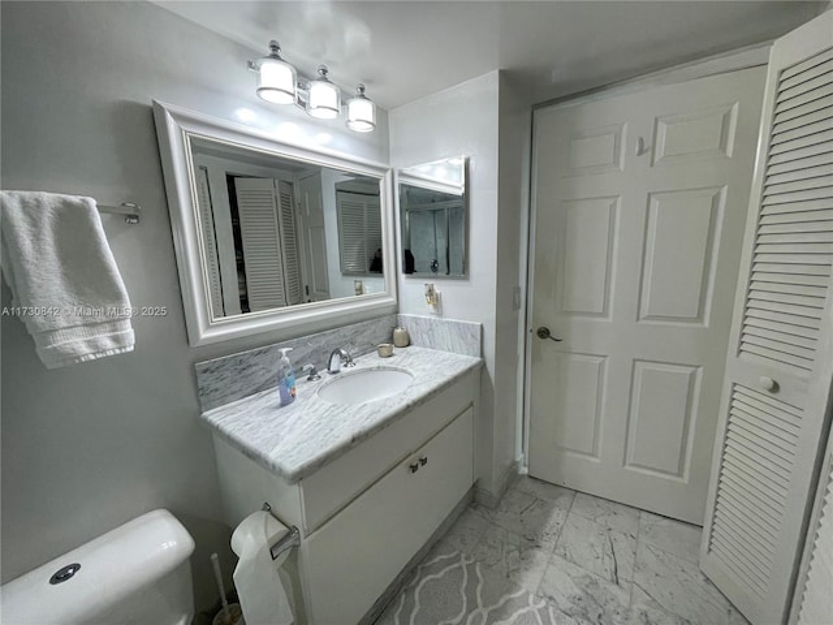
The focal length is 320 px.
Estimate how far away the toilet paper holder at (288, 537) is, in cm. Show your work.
Opposite edges: (265, 502), (276, 559)
Actual span ~ 15.6 cm
Apparent span = sqrt((276 - 265)**2 + (559 - 502)**2) = 58 px
Distance = focal length * actual span / apparent span = 320 * 15.6 / 58 = 86.1 cm
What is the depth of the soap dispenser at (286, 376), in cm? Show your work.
Opposite edges: (287, 347), (286, 405)
Actual span ~ 20.4 cm
Apparent span = sqrt((287 - 286)**2 + (405 - 347)**2) = 58 px
Distance = focal length * actual span / apparent span = 320 * 20.4 / 58 = 112.6 cm
